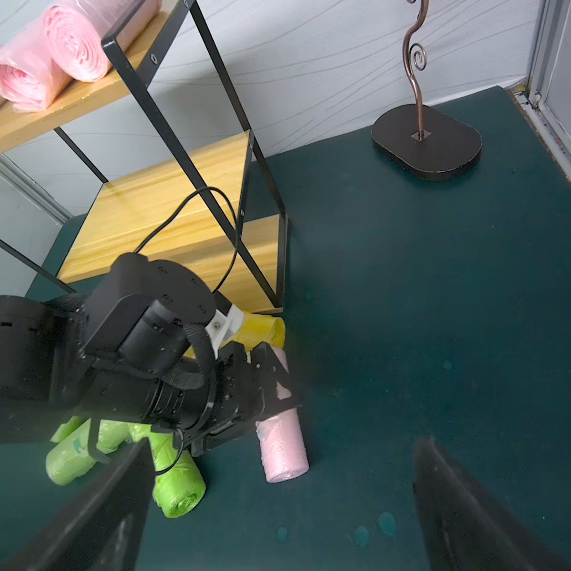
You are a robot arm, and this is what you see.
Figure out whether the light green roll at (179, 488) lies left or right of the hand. Left.
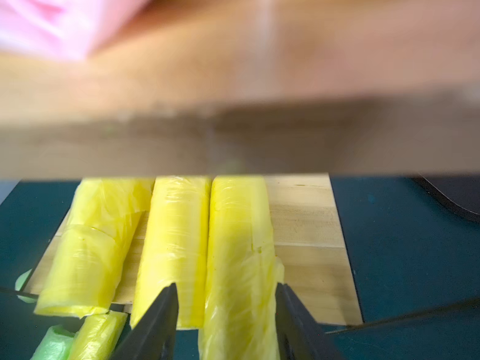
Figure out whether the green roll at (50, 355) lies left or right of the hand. Left.
